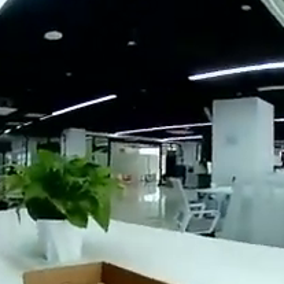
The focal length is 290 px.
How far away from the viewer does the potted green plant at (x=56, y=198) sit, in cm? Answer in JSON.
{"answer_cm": 76.1}

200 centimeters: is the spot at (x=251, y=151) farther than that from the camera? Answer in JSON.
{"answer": true}

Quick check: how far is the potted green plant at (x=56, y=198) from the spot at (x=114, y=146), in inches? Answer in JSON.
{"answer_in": 175.4}

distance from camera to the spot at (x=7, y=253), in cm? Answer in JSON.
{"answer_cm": 83.5}

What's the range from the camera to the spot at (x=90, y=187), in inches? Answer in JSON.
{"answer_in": 31.0}

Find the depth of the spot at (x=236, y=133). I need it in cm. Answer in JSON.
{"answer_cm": 501.9}

